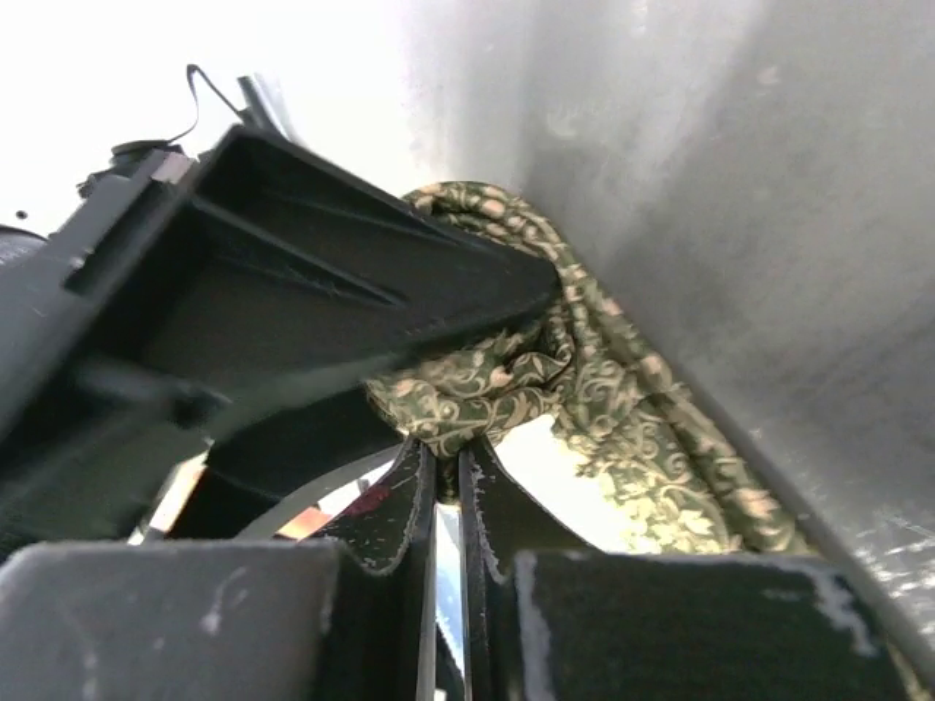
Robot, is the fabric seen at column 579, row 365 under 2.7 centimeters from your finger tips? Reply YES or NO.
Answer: NO.
